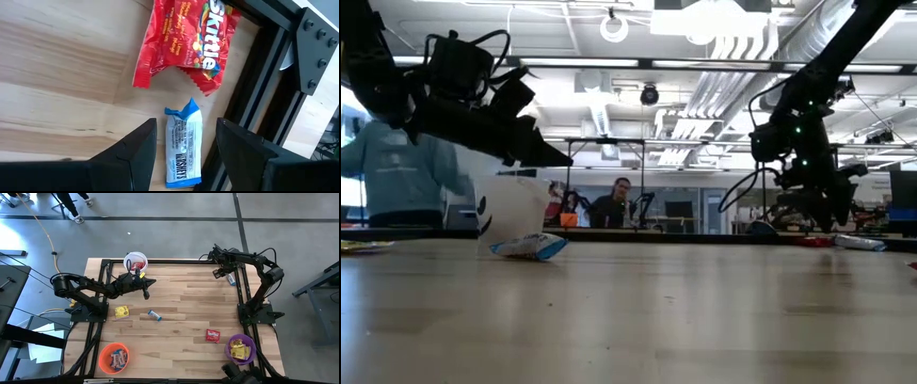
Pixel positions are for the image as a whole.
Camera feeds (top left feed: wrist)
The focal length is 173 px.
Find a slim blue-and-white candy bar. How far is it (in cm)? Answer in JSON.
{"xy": [182, 146], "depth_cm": 13.7}
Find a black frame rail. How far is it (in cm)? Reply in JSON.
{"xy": [254, 79], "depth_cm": 14.6}
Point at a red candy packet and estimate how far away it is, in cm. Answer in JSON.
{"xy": [185, 39], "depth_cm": 11.0}
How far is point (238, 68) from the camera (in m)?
0.153
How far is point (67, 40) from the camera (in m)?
0.102
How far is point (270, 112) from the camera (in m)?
0.169
